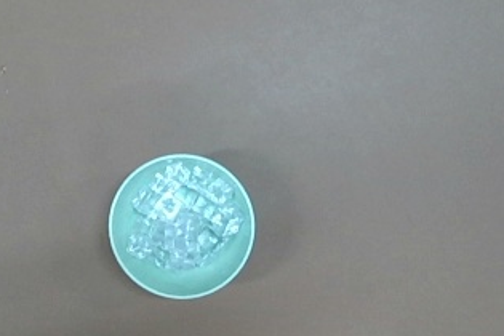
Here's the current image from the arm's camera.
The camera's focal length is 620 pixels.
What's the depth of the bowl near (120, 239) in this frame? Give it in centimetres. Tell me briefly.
The bowl near (120, 239) is at a depth of 58.3 cm.
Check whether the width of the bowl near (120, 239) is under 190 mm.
Yes.
